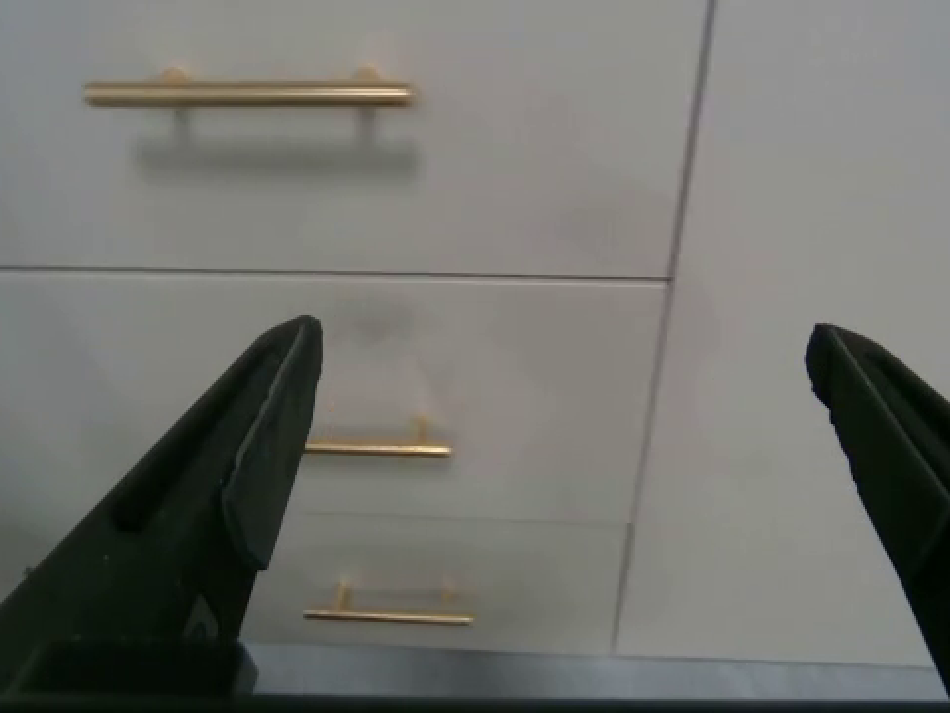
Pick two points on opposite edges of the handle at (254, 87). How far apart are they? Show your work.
True size ≈ 12.8 cm
Opposite edges: (84, 89), (410, 86)
Size in the image = √((410 − 84)² + (89 − 86)²) = 326 px
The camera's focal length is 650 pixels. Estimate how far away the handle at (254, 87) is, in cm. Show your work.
Distance = focal length × true size ÷ size in the image = 650 × 12.8 ÷ 326 = 25.5 cm
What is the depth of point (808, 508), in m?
0.456
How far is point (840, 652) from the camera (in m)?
0.611
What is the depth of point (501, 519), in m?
0.475
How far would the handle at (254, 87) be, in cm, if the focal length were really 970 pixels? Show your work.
Distance = focal length × true size ÷ size in the image = 970 × 12.8 ÷ 326 = 38.1 cm
